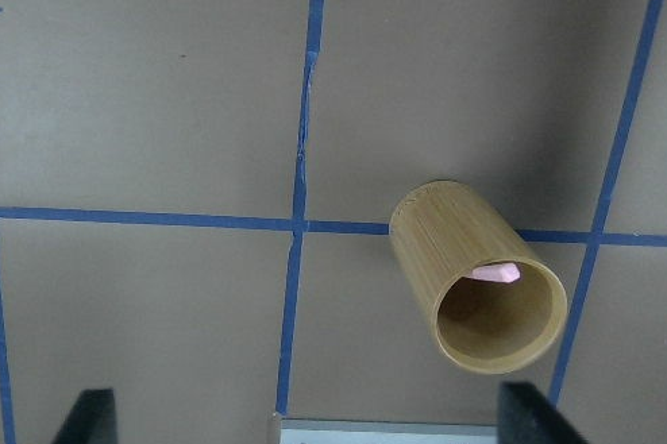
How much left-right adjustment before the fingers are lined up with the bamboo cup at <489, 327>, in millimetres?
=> right 144 mm
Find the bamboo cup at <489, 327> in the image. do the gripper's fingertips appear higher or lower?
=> lower
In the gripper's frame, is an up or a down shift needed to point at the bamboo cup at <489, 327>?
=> down
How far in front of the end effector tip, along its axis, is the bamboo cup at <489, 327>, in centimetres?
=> 25.5 cm
